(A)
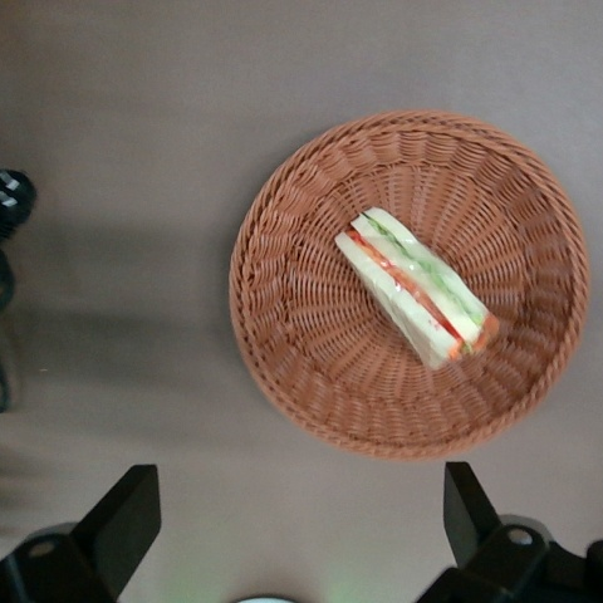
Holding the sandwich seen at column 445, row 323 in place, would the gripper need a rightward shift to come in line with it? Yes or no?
yes
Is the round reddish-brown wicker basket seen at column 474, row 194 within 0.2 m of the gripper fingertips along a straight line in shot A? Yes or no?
no
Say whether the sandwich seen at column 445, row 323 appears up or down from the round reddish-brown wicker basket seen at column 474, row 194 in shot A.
down
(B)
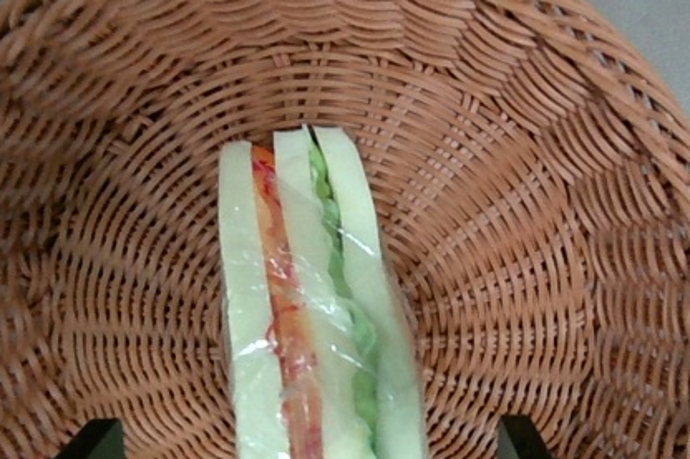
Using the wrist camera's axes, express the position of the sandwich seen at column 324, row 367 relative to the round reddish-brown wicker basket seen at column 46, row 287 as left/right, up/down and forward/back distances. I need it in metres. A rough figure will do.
0.12 m to the right, 0.01 m down, 0.09 m back
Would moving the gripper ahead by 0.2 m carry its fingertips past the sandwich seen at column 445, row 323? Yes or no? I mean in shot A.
yes
